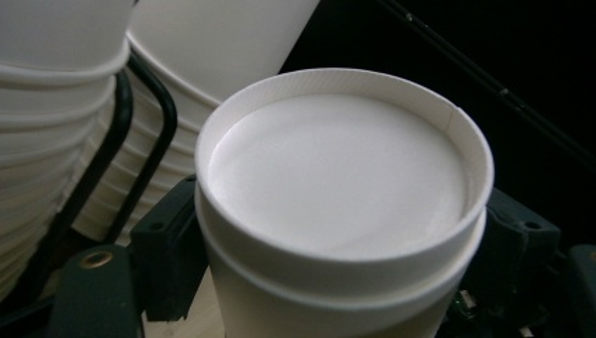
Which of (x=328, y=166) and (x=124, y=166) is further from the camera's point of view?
(x=124, y=166)

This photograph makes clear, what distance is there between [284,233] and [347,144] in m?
0.03

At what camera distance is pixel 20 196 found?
10.2 cm

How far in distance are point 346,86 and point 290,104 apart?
0.80 inches

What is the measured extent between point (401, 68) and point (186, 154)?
3.519 ft

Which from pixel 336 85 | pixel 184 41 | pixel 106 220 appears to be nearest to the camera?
pixel 336 85

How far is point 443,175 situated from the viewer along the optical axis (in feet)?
0.26

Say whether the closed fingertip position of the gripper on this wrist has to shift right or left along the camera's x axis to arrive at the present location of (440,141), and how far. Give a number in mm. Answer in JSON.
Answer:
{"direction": "right", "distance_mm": 31}

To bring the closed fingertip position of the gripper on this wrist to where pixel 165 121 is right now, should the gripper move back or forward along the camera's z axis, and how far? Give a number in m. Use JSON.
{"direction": "forward", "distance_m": 0.027}

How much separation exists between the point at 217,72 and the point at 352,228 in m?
0.11

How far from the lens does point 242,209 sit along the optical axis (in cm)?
7.1

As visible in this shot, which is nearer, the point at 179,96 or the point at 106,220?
the point at 179,96

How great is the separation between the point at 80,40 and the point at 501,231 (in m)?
0.12

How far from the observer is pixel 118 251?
0.216 feet

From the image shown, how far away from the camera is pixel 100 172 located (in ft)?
0.41

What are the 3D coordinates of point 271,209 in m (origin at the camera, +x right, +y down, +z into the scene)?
(-0.006, 0.009, 0.070)

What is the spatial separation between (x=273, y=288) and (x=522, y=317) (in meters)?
0.06

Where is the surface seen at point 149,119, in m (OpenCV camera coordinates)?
(-0.073, -0.025, 0.150)

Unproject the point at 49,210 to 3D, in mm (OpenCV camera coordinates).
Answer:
(-104, 17, 126)

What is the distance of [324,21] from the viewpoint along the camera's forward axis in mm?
1166

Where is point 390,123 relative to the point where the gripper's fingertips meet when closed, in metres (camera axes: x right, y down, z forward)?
(0.018, -0.021, -0.022)

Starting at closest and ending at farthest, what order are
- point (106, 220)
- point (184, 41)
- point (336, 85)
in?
1. point (336, 85)
2. point (184, 41)
3. point (106, 220)

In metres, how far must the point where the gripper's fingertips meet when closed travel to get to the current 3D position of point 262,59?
0.08

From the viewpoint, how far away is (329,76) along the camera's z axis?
99 millimetres

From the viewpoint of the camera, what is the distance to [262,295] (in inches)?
2.37

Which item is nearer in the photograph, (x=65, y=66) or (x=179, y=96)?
(x=65, y=66)

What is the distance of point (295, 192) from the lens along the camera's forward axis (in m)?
0.07
